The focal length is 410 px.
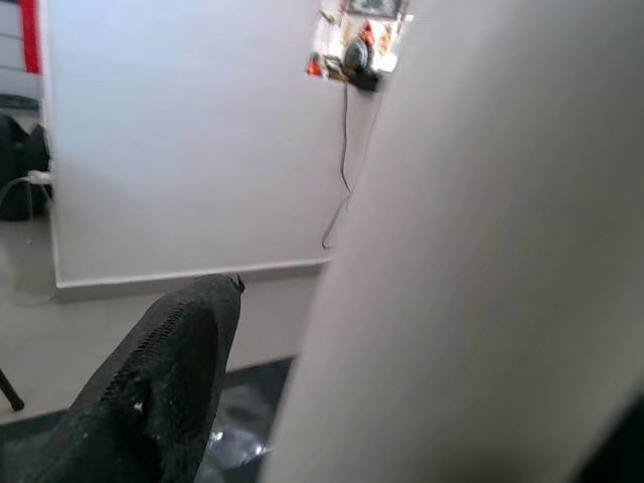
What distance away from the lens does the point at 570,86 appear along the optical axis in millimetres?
43

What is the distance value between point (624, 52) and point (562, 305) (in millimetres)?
27

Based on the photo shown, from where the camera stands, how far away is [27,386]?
843mm

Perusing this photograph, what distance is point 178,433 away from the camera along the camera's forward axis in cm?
6.7

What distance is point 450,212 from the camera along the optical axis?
0.150ft

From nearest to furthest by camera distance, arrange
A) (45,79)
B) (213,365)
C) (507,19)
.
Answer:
(507,19) → (213,365) → (45,79)

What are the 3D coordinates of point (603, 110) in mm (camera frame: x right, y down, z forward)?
(29, -13, 43)

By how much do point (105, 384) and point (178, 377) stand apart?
1.1 cm

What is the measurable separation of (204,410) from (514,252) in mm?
63

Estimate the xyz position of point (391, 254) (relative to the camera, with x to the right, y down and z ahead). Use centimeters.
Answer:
(0.8, 0.2, 4.8)

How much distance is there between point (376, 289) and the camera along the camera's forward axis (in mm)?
49

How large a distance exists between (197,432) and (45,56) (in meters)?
1.089

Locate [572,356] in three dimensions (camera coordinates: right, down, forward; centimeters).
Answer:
(2.9, 1.4, 4.9)

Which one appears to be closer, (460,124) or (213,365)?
(460,124)

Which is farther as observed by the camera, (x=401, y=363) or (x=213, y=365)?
(x=213, y=365)

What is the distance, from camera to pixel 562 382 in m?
0.050

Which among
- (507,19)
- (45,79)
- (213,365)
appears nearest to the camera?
(507,19)

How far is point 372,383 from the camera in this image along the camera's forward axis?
0.053 metres

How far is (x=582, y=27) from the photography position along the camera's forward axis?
1.64 inches

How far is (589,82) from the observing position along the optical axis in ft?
0.142

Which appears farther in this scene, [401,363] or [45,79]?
[45,79]

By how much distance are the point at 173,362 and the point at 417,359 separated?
41mm
